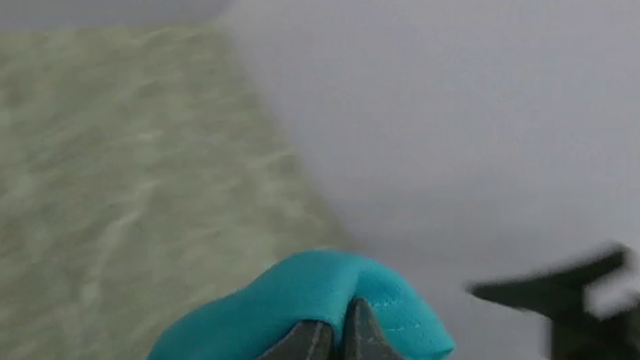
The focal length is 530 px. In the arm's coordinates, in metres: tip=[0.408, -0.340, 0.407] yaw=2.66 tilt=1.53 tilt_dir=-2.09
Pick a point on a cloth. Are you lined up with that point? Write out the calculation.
Cloth: pixel (350, 278)
Spot straight below the gripper: (344, 307)
Gap right in the image ≈ -0.007 m
Gap up in the image ≈ 0.002 m
Image right, in the arm's axes = (cos(yaw), sin(yaw)) = (cos(2.66), sin(2.66)) = (-0.886, 0.463)
Image up, in the arm's axes = (-sin(yaw), cos(yaw)) = (-0.463, -0.886)
Move = gap right × image right + gap up × image up = -0.007 × (-0.886, 0.463) + 0.002 × (-0.463, -0.886) = (0.005, -0.005) m
Target = tip + move = (0.408, -0.340) + (0.005, -0.005) = (0.413, -0.345) m
Length of the move = √(0.005² + (-0.005)²) = 0.007 m
Lined up (within 0.02 m)? 0.007 < 0.02, so yes
